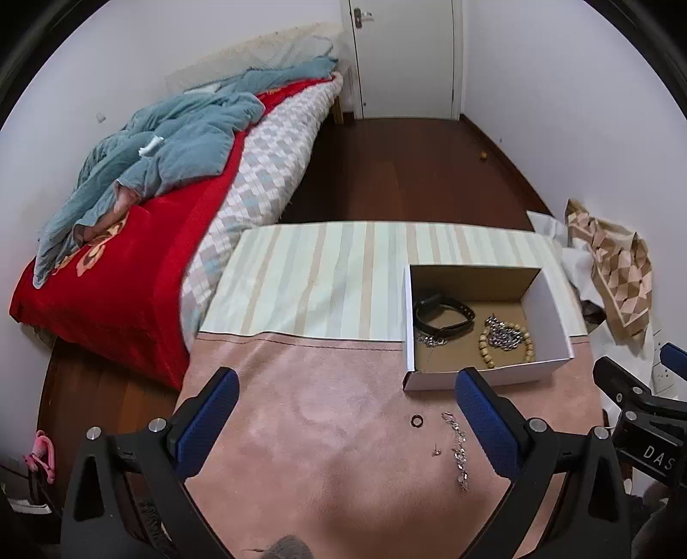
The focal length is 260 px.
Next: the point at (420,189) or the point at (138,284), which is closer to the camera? point at (138,284)
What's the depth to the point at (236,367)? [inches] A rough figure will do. 12
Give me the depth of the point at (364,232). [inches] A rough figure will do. 16
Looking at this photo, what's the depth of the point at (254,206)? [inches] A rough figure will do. 19
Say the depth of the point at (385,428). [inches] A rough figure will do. 10
